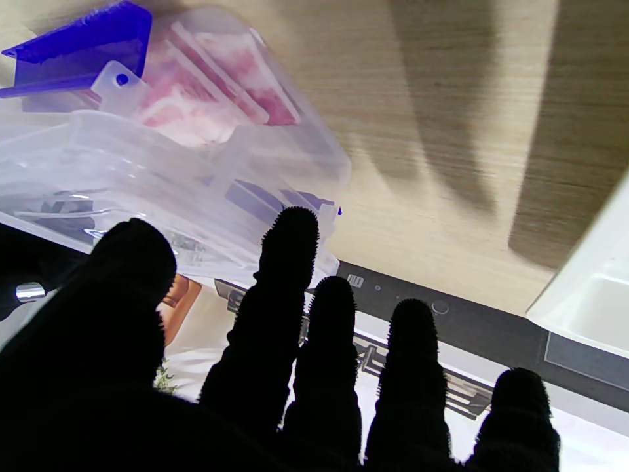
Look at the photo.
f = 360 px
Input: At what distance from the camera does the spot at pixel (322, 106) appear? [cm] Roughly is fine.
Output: The depth is 18 centimetres.
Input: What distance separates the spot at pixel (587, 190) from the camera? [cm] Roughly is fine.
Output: Around 17 centimetres.
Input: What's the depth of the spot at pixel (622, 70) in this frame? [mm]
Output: 110 millimetres or so.
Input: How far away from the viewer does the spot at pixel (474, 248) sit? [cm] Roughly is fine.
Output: It's 30 centimetres away.
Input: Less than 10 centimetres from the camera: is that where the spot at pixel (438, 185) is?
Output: nope
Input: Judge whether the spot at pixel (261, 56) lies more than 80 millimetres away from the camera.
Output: yep
